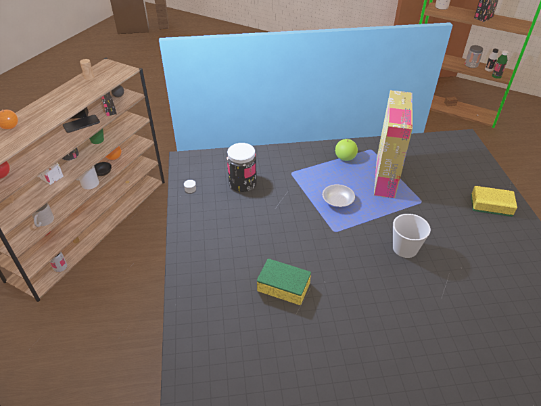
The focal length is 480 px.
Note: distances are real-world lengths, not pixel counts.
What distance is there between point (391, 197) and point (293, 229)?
28.7 centimetres

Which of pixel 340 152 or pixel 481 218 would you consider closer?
pixel 481 218

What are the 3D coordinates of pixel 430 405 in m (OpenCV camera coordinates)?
(0.292, 0.370, 0.884)

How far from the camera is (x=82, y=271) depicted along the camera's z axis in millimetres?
2156

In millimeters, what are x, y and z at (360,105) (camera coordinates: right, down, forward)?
(332, -359, 1777)

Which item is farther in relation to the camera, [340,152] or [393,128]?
[340,152]

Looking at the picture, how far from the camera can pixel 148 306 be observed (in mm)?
2024

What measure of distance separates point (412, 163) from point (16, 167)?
1449 millimetres

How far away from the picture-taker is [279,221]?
1.219 metres

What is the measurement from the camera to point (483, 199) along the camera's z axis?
123.0 centimetres

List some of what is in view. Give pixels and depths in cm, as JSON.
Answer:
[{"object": "cup", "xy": [410, 231], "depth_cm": 115.6}, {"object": "jar", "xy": [241, 167], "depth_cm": 123.1}, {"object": "sponge", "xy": [494, 201], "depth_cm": 122.7}, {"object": "box", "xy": [393, 143], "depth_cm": 116.4}]

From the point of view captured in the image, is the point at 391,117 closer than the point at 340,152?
Yes

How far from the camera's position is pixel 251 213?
4.068 feet

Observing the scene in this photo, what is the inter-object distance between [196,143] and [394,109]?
846mm

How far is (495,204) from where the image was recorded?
4.002 feet

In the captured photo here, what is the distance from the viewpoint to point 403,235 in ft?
3.826

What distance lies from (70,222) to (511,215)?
1.789 meters

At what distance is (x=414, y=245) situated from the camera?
109.1 centimetres
